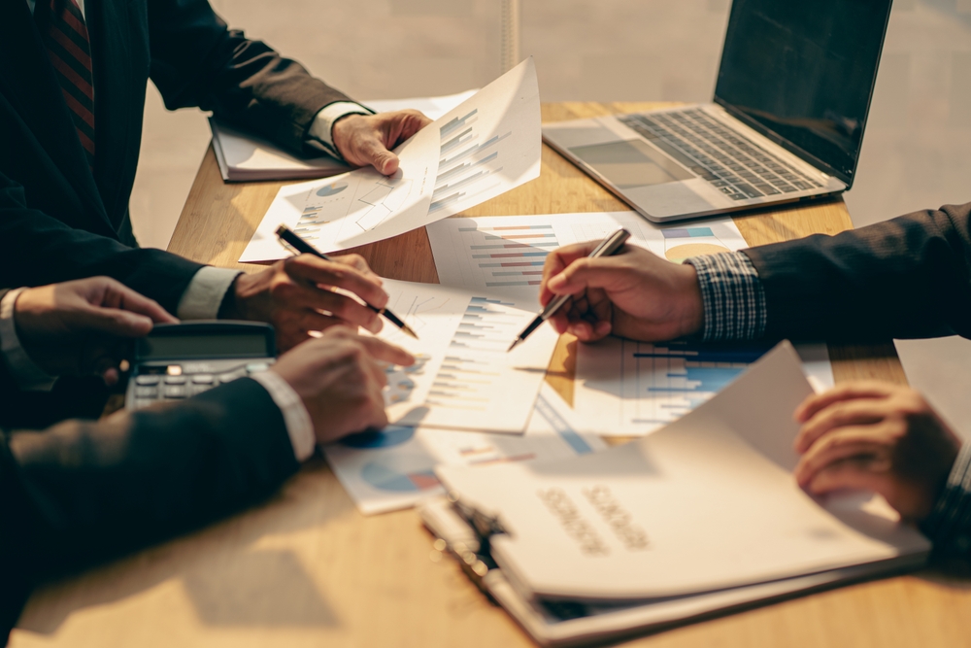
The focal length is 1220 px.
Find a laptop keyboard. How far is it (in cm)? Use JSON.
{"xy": [719, 154], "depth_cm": 115.4}
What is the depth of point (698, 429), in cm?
75.9
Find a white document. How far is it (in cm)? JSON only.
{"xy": [681, 506], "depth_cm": 71.9}
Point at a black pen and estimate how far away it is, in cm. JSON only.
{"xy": [311, 250], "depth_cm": 91.2}
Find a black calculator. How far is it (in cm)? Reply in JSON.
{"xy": [195, 358], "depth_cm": 81.8}
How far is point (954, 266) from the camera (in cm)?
92.0
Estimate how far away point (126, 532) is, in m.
0.731
